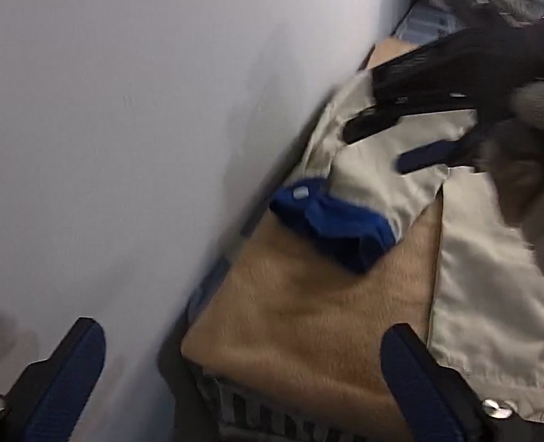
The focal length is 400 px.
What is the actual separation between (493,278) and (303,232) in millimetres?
175

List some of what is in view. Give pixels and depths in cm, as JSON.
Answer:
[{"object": "tan blanket", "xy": [301, 322], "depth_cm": 29.4}, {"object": "white wall", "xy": [12, 71], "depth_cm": 12.5}, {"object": "blue cuff", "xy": [334, 219], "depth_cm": 34.7}]

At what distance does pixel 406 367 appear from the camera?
98mm

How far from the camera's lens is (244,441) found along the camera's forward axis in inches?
12.94

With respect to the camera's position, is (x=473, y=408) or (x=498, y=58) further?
(x=498, y=58)

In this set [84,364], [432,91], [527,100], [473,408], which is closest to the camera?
[473,408]

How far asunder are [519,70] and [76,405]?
0.234m

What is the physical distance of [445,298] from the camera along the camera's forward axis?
0.302 meters

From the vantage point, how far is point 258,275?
0.323 m

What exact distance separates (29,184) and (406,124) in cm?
43.2

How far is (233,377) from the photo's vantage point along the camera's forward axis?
0.875ft

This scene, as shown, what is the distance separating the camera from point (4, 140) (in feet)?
0.437

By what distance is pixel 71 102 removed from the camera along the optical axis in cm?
16.1

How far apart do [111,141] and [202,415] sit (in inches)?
14.89

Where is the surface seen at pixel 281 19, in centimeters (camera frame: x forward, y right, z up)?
(33.8, 1.2, 18.7)

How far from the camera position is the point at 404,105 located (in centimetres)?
24.0

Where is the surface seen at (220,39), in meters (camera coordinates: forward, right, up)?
(0.259, -0.034, 0.128)

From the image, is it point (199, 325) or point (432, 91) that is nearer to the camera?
point (432, 91)
